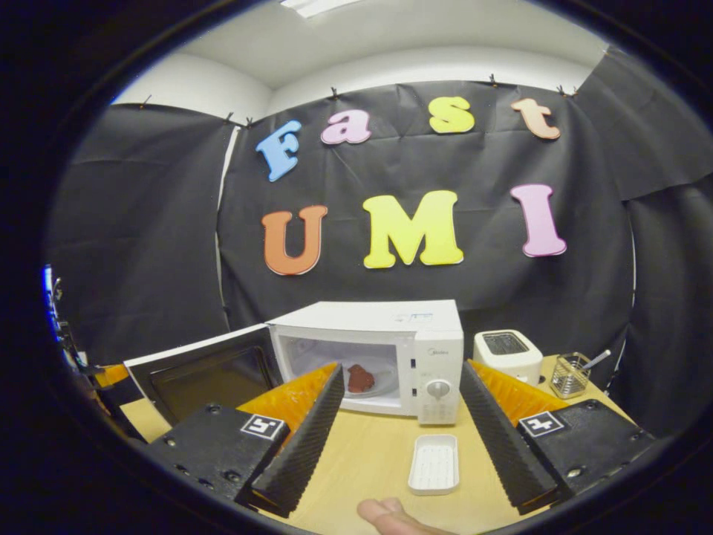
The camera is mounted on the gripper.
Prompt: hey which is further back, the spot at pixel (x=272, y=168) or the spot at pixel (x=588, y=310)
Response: spot at pixel (x=272, y=168)

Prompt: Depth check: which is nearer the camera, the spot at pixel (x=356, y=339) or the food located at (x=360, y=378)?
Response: spot at pixel (x=356, y=339)

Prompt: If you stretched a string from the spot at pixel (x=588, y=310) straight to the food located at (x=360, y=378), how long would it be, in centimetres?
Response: 85.5

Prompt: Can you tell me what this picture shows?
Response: A wide-angle view past two black and orange gripper jaws shows a table with a white microwave, a small white tray and other kitchen items, in front of a black backdrop with colorful letters.

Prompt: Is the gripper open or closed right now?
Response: It's open.

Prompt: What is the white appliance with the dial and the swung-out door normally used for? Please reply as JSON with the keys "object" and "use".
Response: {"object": "microwave oven", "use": "heating or cooking food"}

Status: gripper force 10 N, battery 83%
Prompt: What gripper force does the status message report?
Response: The reported gripper force is 10 N.

